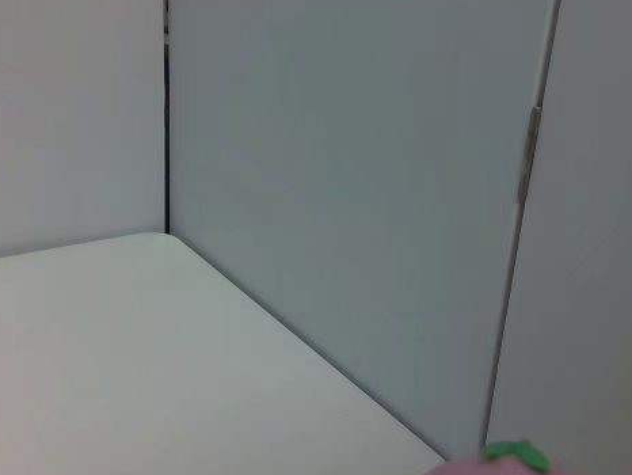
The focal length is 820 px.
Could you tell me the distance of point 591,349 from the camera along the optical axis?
37.3 centimetres

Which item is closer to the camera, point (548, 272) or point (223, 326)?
point (548, 272)

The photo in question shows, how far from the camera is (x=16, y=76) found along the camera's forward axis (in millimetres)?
629

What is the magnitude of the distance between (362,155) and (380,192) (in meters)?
0.025

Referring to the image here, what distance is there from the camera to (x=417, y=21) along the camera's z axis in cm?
42.5

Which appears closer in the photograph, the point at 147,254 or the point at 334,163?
the point at 334,163

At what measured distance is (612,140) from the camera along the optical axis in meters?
0.343

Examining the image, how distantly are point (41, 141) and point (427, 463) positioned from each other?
1.303ft

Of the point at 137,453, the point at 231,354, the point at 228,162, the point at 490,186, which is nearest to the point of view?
the point at 490,186

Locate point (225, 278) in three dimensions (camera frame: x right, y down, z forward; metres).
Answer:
(-0.073, 0.033, 0.664)

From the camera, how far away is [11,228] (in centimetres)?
67.5

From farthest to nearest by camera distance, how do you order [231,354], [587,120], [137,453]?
[231,354]
[137,453]
[587,120]

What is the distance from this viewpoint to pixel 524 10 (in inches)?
14.45

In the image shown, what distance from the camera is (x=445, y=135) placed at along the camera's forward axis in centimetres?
42.3

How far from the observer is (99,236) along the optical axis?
2.361 feet

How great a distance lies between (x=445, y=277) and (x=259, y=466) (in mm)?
146

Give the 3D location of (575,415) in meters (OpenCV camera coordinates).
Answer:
(0.121, 0.083, 0.389)

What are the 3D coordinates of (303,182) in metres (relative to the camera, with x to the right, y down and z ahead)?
(-0.009, -0.037, 0.547)

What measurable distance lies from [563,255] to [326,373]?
21.6 cm

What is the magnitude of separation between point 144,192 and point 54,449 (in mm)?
308

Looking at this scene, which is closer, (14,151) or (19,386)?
(19,386)

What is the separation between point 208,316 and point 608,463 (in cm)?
31.2

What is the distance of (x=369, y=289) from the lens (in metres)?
0.505
